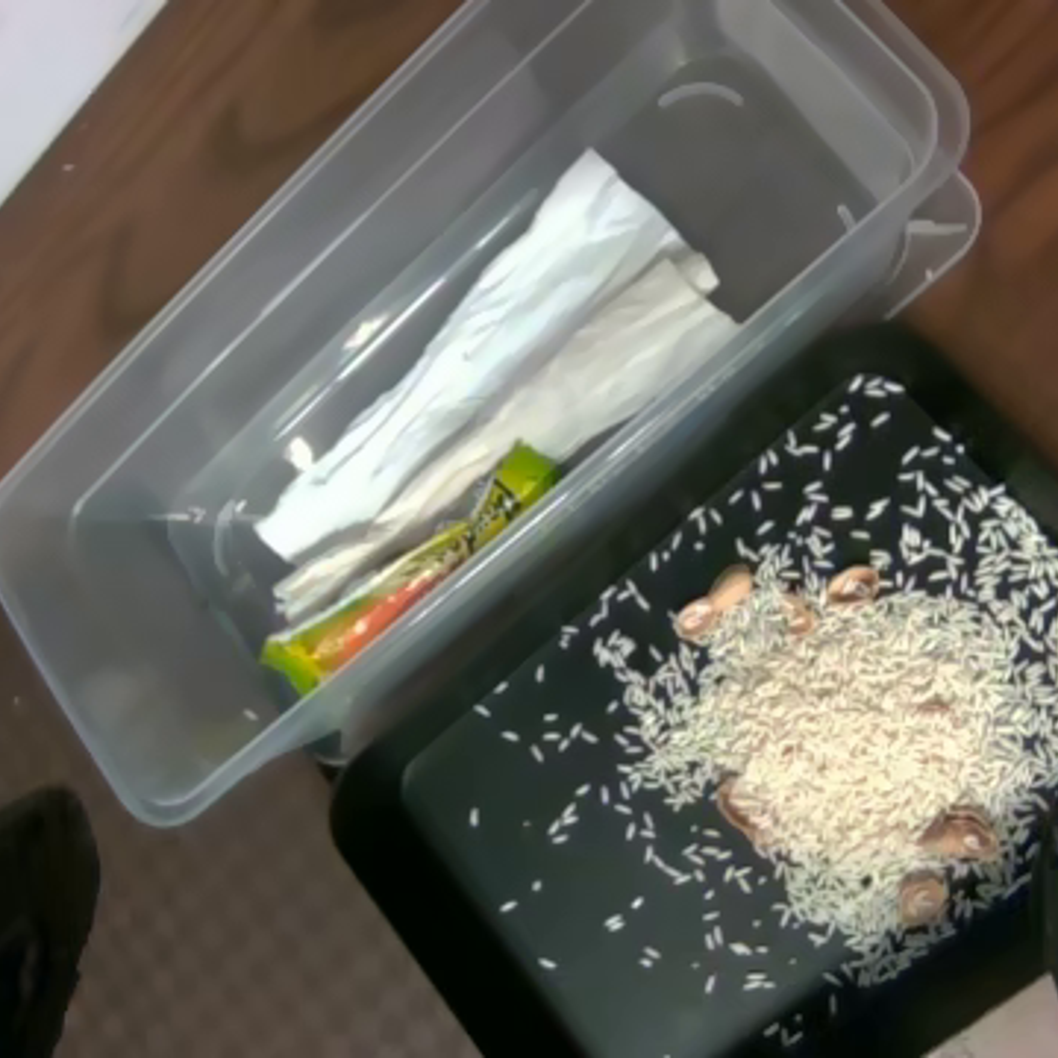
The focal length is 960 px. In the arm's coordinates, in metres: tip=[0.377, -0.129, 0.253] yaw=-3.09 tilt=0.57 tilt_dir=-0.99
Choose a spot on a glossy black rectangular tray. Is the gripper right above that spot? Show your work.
Glossy black rectangular tray: pixel (565, 985)
Going straight down, the gripper lands at: (779, 664)
Gap right in the image: about -0.081 m
Gap up in the image: about -0.124 m
Image right, in the arm's axes = (cos(yaw), sin(yaw)) = (cos(-3.09), sin(-3.09)) = (-0.999, -0.052)
Image up, in the arm's axes = (-sin(yaw), cos(yaw)) = (0.052, -0.999)
Move = gap right * image right + gap up * image up = -0.081 * (-0.999, -0.052) + (-0.124) * (0.052, -0.999) = (0.074, 0.128) m
New position = tip + move = (0.377, -0.129) + (0.074, 0.128) = (0.451, -0.001) m
Distance to move = sqrt(0.074^2 + 0.128^2) = 0.148 m
Lined up (within 0.02 m)? 0.148 >= 0.02, so no
